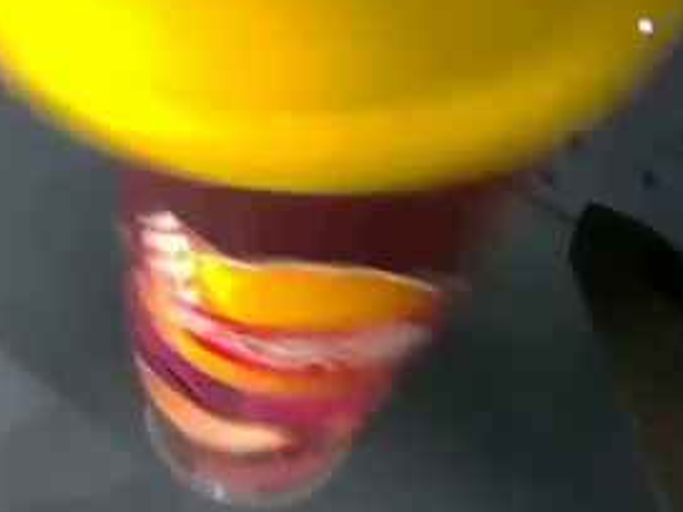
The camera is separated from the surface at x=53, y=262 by 11 in.
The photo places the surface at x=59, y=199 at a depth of 11 in.
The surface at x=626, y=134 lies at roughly 10 in from the camera.
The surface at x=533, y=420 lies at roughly 10 in from the camera.
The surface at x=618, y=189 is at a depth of 11 in.
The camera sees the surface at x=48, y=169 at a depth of 11 in.
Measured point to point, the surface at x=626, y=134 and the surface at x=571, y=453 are 4 in apart.
